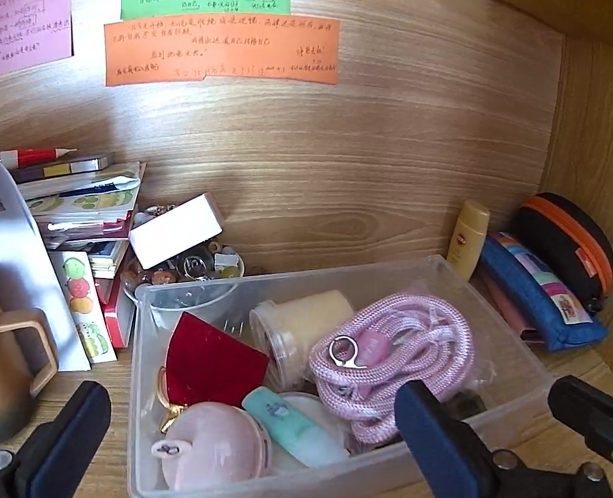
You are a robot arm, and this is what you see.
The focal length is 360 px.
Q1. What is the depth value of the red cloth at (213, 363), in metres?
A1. The camera is 0.232 metres from the red cloth at (213, 363).

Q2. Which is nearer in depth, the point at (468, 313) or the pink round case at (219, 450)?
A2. I'd say the pink round case at (219, 450).

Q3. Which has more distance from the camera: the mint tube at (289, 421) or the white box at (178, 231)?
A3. Probably the white box.

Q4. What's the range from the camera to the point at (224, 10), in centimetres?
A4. Approximately 25.4 centimetres.

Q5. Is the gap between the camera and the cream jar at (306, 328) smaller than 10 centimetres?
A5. No

